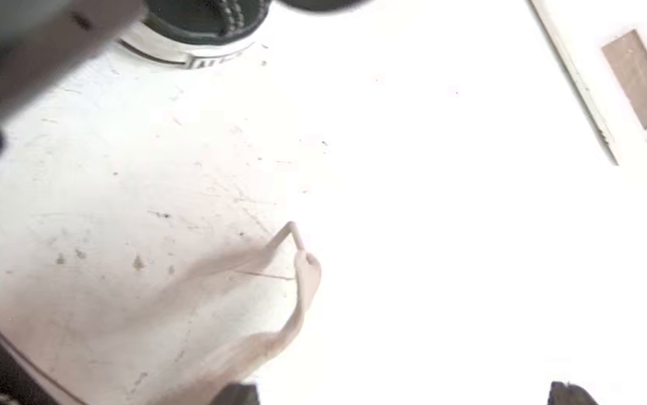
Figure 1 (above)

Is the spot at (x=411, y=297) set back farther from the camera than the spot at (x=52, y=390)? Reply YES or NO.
YES
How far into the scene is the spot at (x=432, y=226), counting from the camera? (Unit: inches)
7.9 inches
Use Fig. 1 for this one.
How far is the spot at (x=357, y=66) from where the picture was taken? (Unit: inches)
7.9 inches
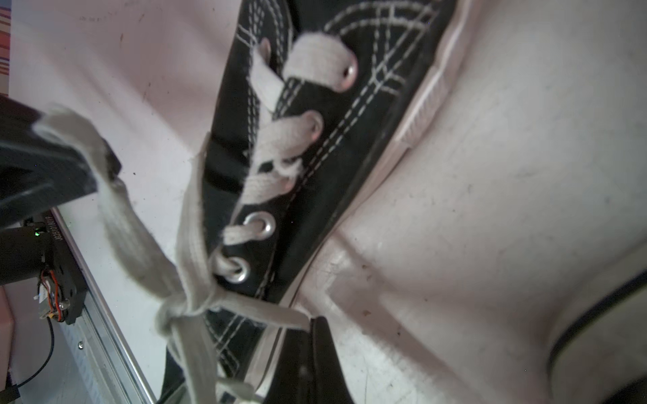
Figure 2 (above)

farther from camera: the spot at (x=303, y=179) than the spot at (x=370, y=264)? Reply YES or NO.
NO
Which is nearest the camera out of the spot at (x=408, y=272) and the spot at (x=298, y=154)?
the spot at (x=298, y=154)
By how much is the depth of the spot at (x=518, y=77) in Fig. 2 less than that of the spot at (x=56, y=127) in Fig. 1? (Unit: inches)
3.8 inches
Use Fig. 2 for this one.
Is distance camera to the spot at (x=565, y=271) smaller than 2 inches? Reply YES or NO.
NO
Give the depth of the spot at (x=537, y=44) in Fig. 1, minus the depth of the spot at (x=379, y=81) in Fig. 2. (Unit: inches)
6.5 inches
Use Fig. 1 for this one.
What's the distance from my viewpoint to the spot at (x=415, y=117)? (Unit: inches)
8.1 inches
